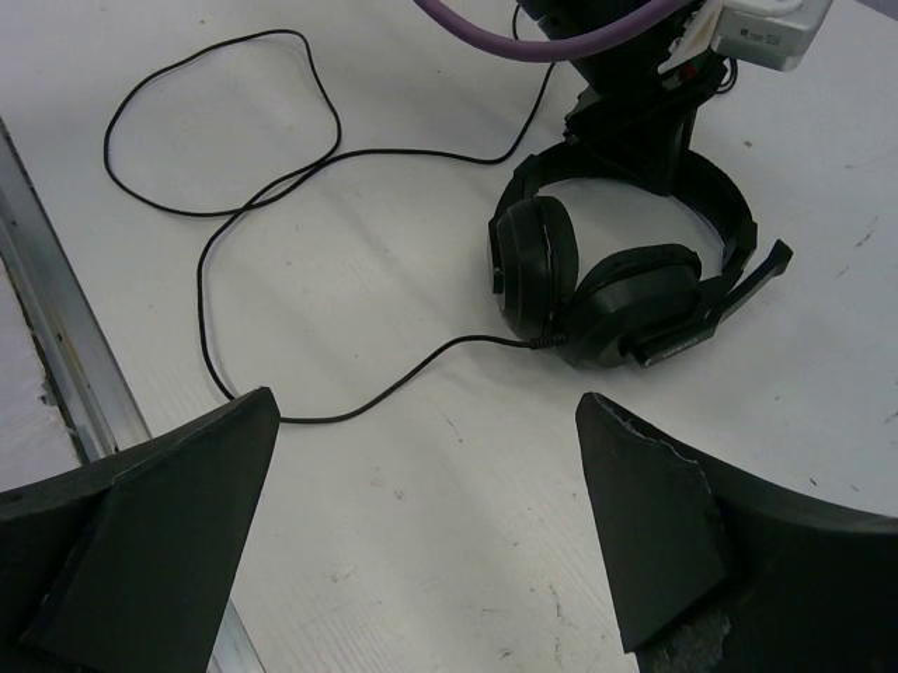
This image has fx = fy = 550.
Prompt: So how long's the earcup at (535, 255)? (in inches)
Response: About 3.2 inches

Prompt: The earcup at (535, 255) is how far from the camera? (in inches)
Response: About 12.2 inches

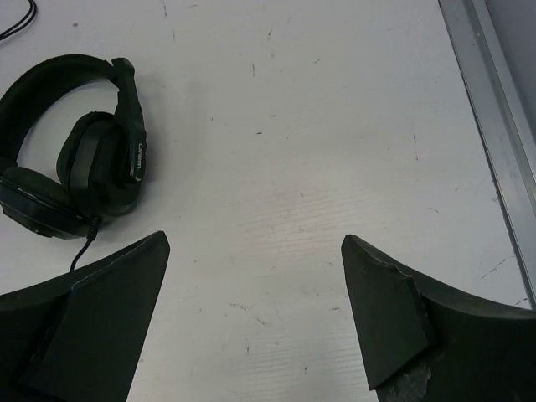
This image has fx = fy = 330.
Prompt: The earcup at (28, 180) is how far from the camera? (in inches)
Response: About 10.4 inches

